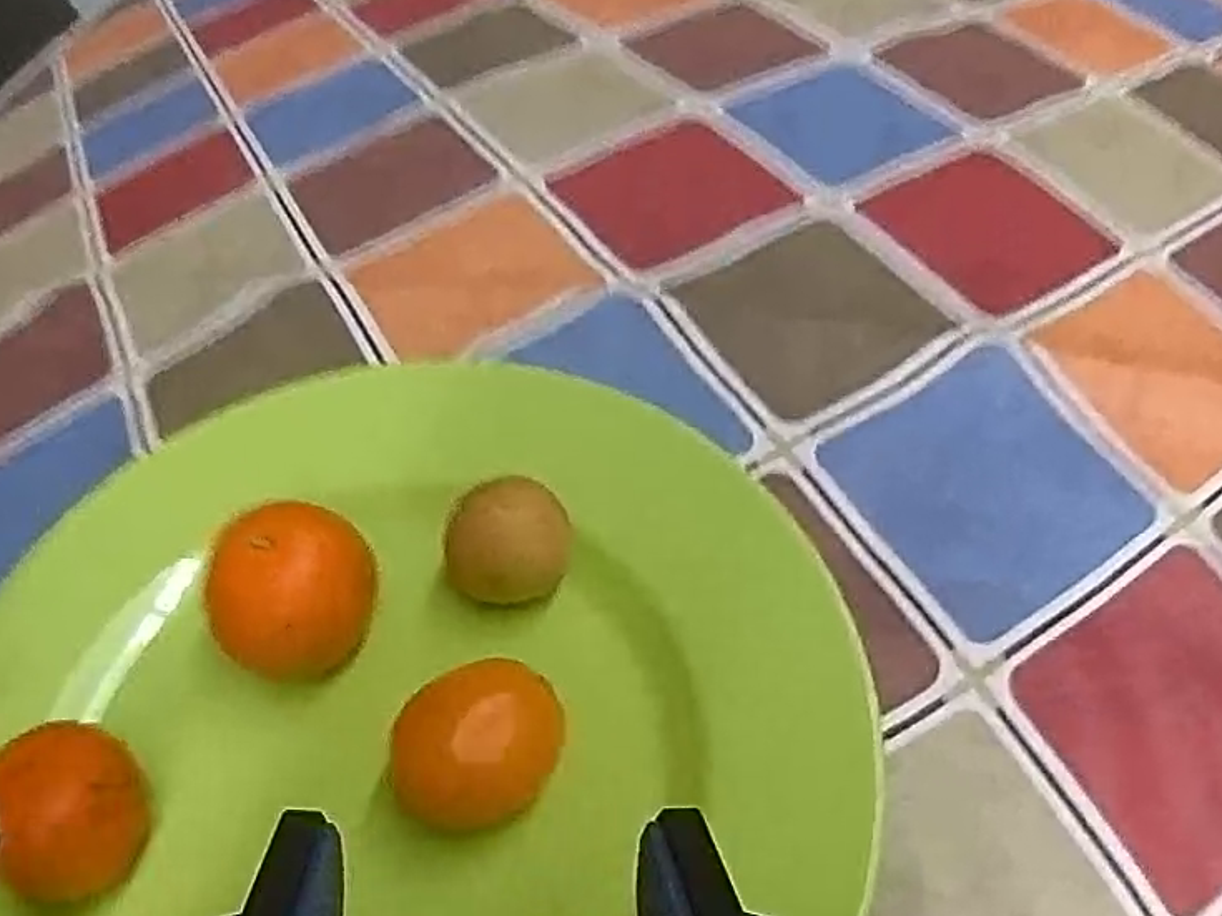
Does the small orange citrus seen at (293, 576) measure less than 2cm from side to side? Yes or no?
no
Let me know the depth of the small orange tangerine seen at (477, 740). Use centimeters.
19.1
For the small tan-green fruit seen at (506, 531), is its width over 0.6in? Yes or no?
yes
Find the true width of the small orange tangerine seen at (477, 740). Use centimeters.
3.3
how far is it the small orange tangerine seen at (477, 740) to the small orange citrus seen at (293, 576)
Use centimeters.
5.7
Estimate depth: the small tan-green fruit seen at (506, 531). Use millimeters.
219
